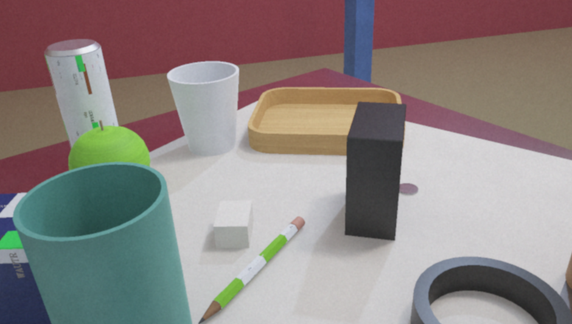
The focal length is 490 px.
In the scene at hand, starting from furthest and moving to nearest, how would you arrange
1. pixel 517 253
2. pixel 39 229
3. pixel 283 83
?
pixel 283 83, pixel 517 253, pixel 39 229

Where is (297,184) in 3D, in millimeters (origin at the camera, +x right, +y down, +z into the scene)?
(12, 23, 495)

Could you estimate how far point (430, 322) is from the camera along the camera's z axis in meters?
0.30

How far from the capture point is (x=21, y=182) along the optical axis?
0.52 m

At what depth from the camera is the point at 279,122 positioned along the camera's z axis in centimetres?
62.6

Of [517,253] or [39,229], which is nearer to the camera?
[39,229]

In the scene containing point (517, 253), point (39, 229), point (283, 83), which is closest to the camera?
point (39, 229)

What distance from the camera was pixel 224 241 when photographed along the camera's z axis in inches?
15.99

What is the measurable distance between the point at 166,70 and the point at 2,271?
264.9 centimetres

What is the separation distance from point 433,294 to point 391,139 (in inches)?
4.53

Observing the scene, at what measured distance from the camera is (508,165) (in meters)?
0.51

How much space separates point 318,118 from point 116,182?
0.36 meters

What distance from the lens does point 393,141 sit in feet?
1.20

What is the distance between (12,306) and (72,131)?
0.23m

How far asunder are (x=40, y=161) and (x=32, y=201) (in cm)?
32.0

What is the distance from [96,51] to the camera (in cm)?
49.1

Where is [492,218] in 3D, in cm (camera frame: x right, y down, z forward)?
(18.2, 5.0, 43.0)

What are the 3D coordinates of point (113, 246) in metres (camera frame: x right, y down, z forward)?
(-0.086, 0.042, 0.246)

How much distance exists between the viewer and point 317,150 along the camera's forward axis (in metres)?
0.55

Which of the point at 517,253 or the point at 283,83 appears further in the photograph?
the point at 283,83

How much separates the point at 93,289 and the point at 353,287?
0.19 m

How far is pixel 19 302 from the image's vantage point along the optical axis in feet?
1.07
